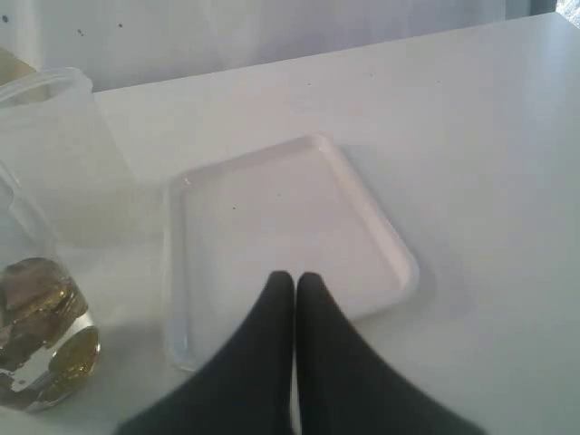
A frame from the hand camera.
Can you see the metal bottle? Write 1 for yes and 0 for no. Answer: 0
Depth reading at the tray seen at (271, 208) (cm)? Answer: 42.7 centimetres
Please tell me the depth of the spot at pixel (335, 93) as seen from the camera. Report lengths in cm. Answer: 57.9 centimetres
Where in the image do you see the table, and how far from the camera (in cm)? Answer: (479, 136), 46.1 centimetres
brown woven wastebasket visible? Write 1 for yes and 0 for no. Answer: 0
